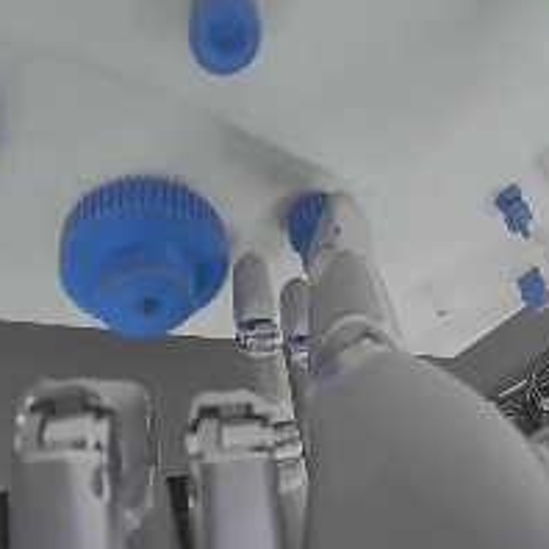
Input: How far away from the viewer does the toothed blue gear near (x=145, y=250) sit? A rough figure will do. Spell it out.
Output: Twelve centimetres.
Input: Could you estimate how far the spot at pixel (x=392, y=117) is from the camera? A rough figure will do. Spell it out.
Output: Eleven centimetres.
Input: What's the camera's distance to the spot at pixel (x=536, y=384)? A rough figure will do. Spell it out.
Output: Fifty-six centimetres.
Input: How much distance separates the camera from the spot at pixel (x=547, y=62)? A rough figure will do. Spell it out.
Output: Ten centimetres.
Input: Looking at this photo, what's the depth of the spot at pixel (x=159, y=137)? A rough figure will do. Spell it out.
Output: Eleven centimetres.
Input: I want the one farther from the camera, the spot at pixel (x=112, y=137) or the spot at pixel (x=170, y=250).
Output: The spot at pixel (x=170, y=250).
